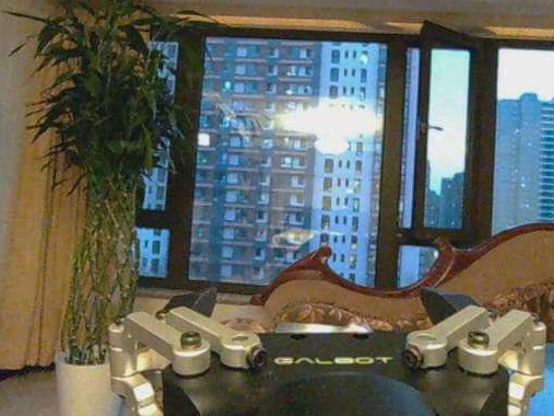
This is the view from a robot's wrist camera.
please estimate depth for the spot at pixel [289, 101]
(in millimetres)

Somewhere near 2785 millimetres.

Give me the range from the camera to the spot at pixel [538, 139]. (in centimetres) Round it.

That's 265 centimetres.

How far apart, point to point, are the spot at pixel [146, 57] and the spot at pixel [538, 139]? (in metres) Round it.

About 2.38 metres, straight-line.

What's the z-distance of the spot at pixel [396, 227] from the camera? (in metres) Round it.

2.73 metres or so.

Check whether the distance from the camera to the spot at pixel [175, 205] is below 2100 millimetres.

No.

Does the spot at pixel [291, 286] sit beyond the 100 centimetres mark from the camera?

Yes.

